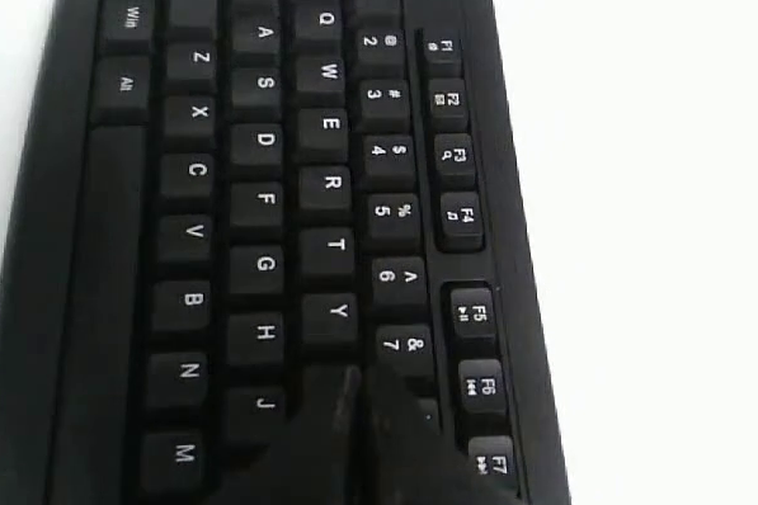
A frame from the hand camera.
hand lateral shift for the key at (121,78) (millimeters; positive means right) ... -67
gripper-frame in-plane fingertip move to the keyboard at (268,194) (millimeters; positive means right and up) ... [-24, 32]
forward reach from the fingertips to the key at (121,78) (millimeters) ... 91
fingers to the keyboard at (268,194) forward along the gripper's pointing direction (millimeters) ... 68
